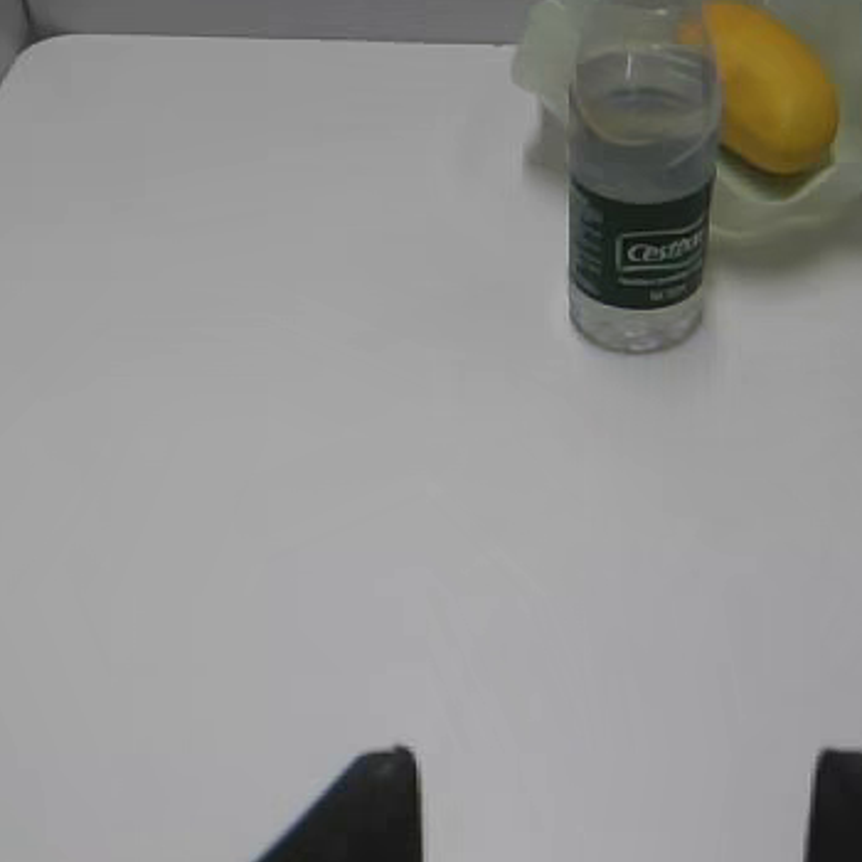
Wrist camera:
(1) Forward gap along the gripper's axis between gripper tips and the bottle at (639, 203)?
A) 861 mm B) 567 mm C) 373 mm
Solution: C) 373 mm
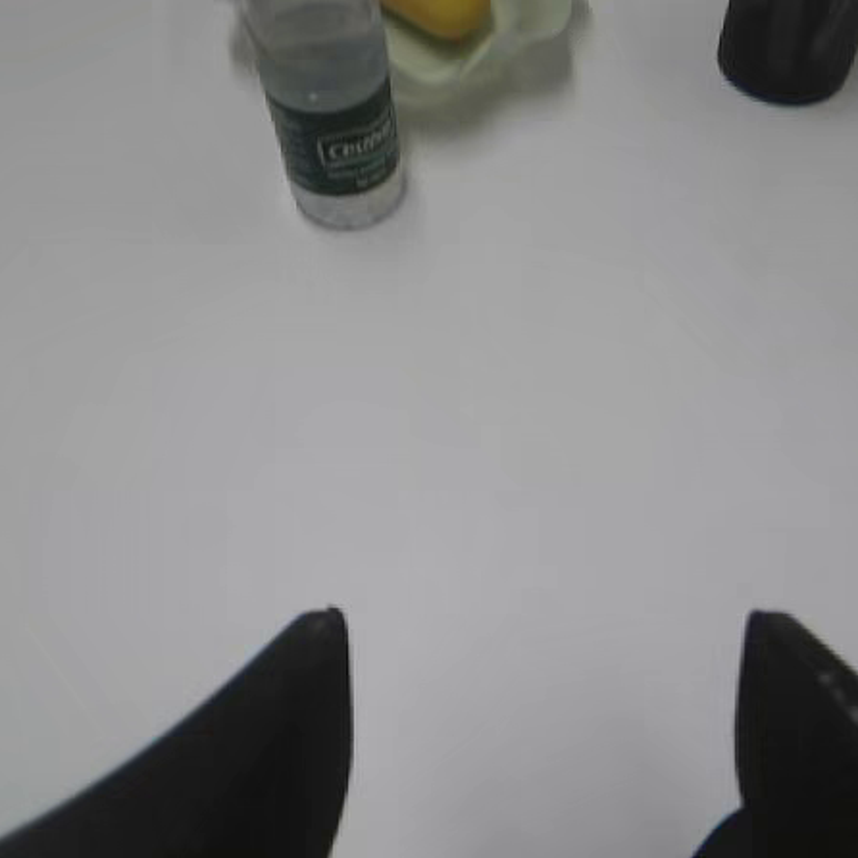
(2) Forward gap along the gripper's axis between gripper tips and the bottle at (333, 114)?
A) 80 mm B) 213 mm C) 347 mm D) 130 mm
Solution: C) 347 mm
